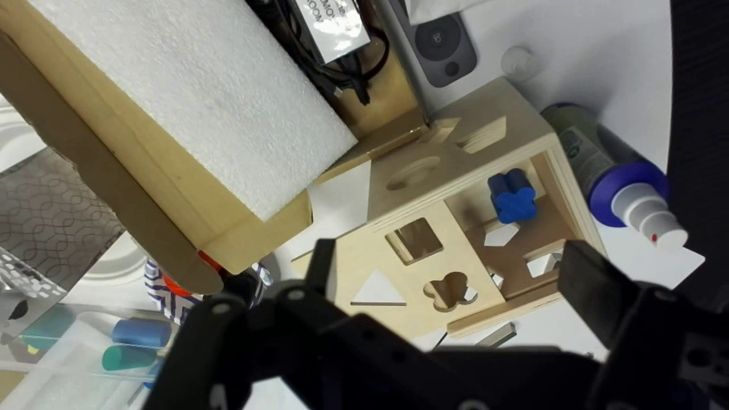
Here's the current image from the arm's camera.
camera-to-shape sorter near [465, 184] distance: 28.1cm
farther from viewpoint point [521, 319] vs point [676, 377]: point [521, 319]
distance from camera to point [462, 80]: 38.6cm
